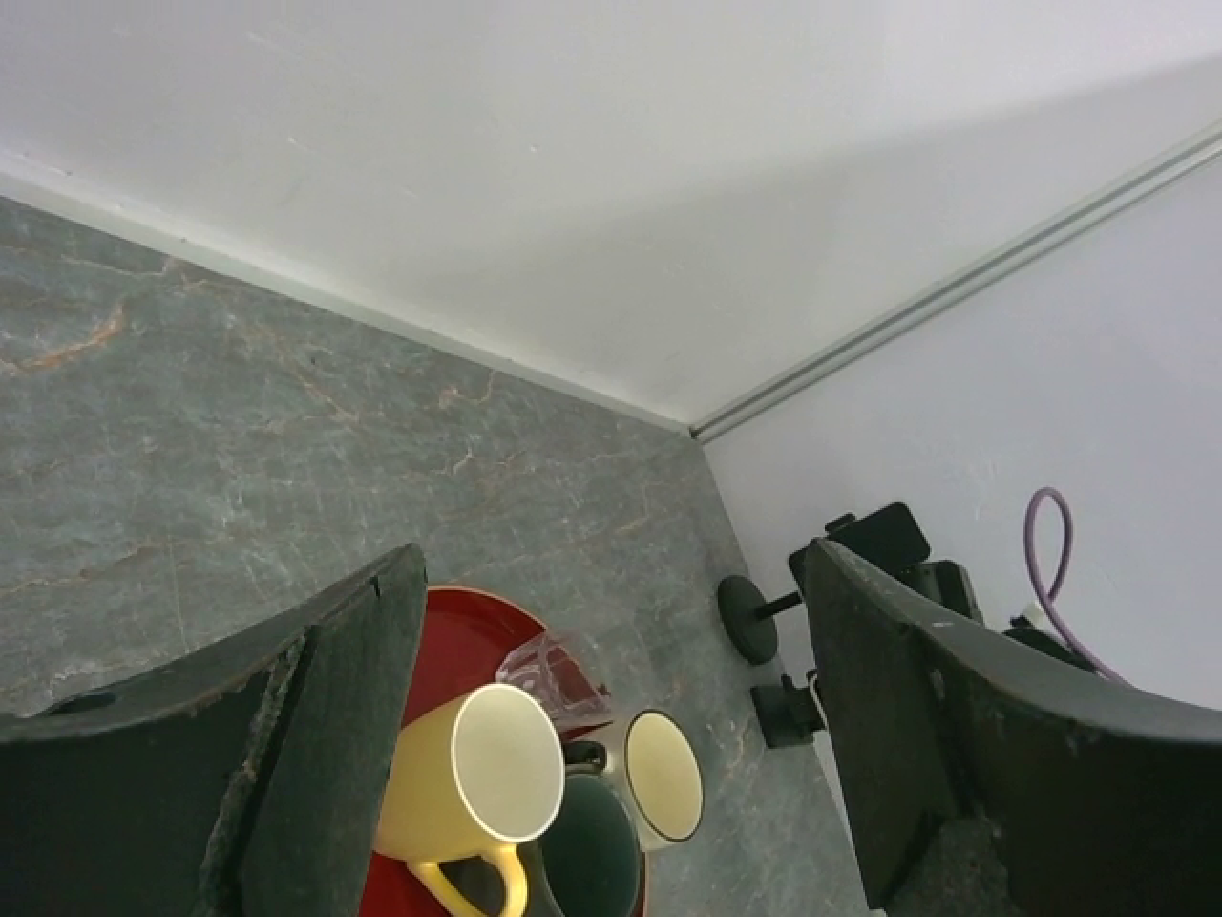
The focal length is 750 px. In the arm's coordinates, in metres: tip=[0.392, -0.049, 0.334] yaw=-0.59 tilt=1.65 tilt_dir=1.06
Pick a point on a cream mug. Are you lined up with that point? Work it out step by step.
Cream mug: at (642, 755)
Spot straight below the gripper: (22, 899)
Error right in the picture ≈ 0.297 m
Error up in the picture ≈ 0.135 m
Picture right, in the arm's axes = (cos(yaw), sin(yaw)) = (cos(-0.59), sin(-0.59)) = (0.831, -0.556)
Picture up, in the arm's axes = (-sin(yaw), cos(yaw)) = (0.556, 0.831)
Move = error right * picture right + error up * picture up = 0.297 * (0.831, -0.556) + 0.135 * (0.556, 0.831) = (0.322, -0.053) m
New position = tip + move = (0.392, -0.049) + (0.322, -0.053) = (0.714, -0.102) m
Distance to move = sqrt(0.322^2 + (-0.053)^2) = 0.326 m
Lined up (within 0.02 m)? 0.326 >= 0.02, so no
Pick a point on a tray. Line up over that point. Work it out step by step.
Tray: at (472, 629)
Spot straight below the gripper: (22, 899)
Error right in the picture ≈ 0.192 m
Error up in the picture ≈ 0.219 m
Picture right, in the arm's axes = (cos(yaw), sin(yaw)) = (cos(-0.59), sin(-0.59)) = (0.831, -0.556)
Picture up, in the arm's axes = (-sin(yaw), cos(yaw)) = (0.556, 0.831)
Move = error right * picture right + error up * picture up = 0.192 * (0.831, -0.556) + 0.219 * (0.556, 0.831) = (0.281, 0.075) m
New position = tip + move = (0.392, -0.049) + (0.281, 0.075) = (0.673, 0.026) m
Distance to move = sqrt(0.281^2 + 0.075^2) = 0.291 m
Lined up before moving (within 0.02 m)? 0.291 >= 0.02, so no
